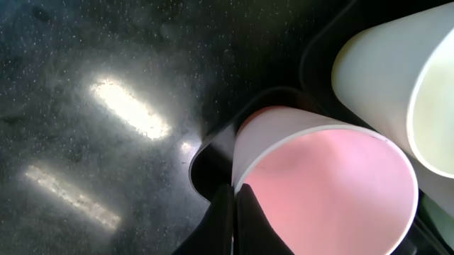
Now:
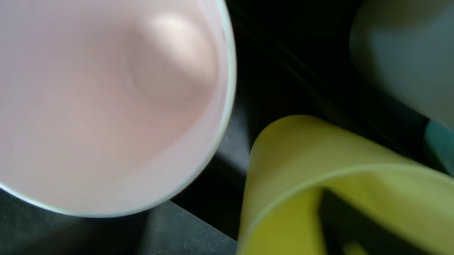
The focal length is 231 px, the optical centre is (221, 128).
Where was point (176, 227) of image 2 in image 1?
out of view
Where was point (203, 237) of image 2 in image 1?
out of view
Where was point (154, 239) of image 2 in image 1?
out of view
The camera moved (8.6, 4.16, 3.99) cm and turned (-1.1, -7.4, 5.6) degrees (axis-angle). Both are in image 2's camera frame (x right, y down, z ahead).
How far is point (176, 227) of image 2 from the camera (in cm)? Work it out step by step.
Match in image 1: out of view, so can't triangulate
Depth ≈ 17.6 cm
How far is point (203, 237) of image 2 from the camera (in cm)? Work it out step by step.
Match in image 1: out of view, so can't triangulate
Depth ≈ 17.9 cm
